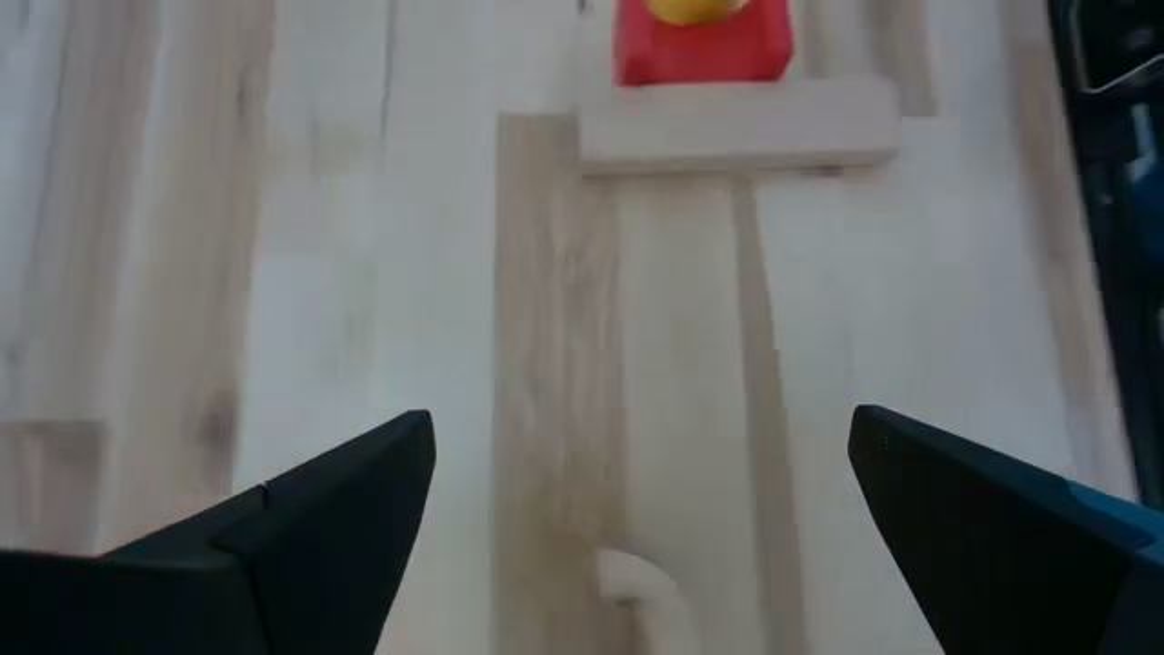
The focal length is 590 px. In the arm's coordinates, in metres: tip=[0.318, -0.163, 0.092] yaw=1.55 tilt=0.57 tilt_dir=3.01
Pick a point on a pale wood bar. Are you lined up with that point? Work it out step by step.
Pale wood bar: at (737, 131)
Where the gripper would land: (598, 451)
Offset right in the image ≈ 0.052 m
Offset up in the image ≈ 0.117 m
Image right, in the arm's axes = (cos(yaw), sin(yaw)) = (cos(1.55), sin(1.55)) = (0.021, 1.000)
Image up, in the arm's axes = (-sin(yaw), cos(yaw)) = (-1.000, 0.021)
Move = offset right × image right + offset up × image up = 0.052 × (0.021, 1.000) + 0.117 × (-1.000, 0.021) = (-0.116, 0.054) m
New position = tip + move = (0.318, -0.163) + (-0.116, 0.054) = (0.202, -0.109) m
Length of the move = √((-0.116)² + 0.054²) = 0.128 m
Lined up (within 0.02 m)? 0.128 ≥ 0.02, so no
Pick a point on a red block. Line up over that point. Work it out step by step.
Red block: at (701, 42)
Where the gripper would land: (598, 451)
Offset right in the image ≈ 0.036 m
Offset up in the image ≈ 0.147 m
Image right, in the arm's axes = (cos(yaw), sin(yaw)) = (cos(1.55), sin(1.55)) = (0.021, 1.000)
Image up, in the arm's axes = (-sin(yaw), cos(yaw)) = (-1.000, 0.021)
Move = offset right × image right + offset up × image up = 0.036 × (0.021, 1.000) + 0.147 × (-1.000, 0.021) = (-0.146, 0.039) m
New position = tip + move = (0.318, -0.163) + (-0.146, 0.039) = (0.172, -0.124) m
Length of the move = √((-0.146)² + 0.039²) = 0.151 m
Lined up already (within 0.02 m)? 0.151 ≥ 0.02, so no
